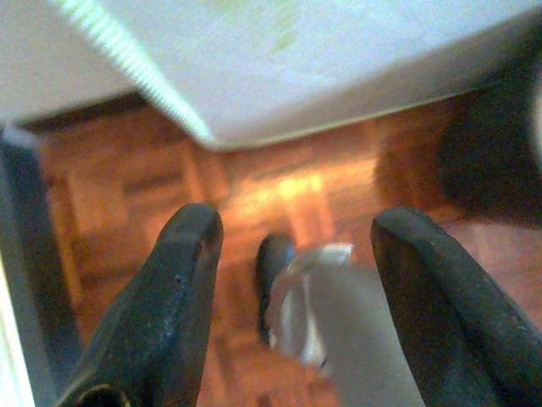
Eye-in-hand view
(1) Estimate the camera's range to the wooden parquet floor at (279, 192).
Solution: About 0.645 metres
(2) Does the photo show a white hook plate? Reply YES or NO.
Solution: NO
